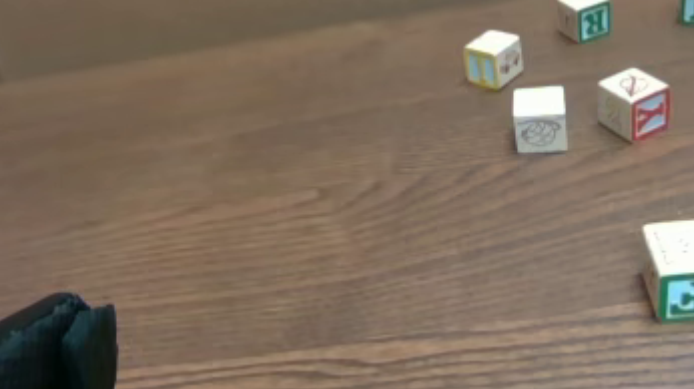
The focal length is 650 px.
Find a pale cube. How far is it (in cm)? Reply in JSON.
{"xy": [634, 97], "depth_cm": 37.8}
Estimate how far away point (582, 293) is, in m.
0.301
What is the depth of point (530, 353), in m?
0.279
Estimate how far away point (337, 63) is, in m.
0.557
